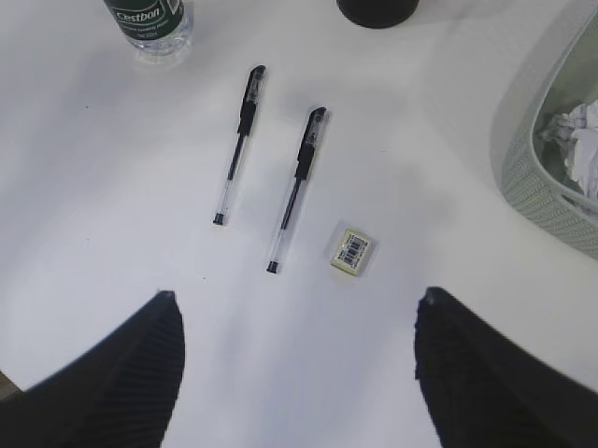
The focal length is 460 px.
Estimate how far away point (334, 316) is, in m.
0.357
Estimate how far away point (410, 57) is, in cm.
41.8
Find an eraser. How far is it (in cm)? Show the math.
Location: (352, 251)
Opposite edges: (344, 271), (362, 233)
Apparent size = sqrt((362 - 344)**2 + (271 - 233)**2) = 42 px
Actual size ~ 3.3 cm
Distance from the camera = focal length * actual size / apparent size = 460 * 3.3 / 42 = 36.1 cm
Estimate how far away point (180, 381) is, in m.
0.116
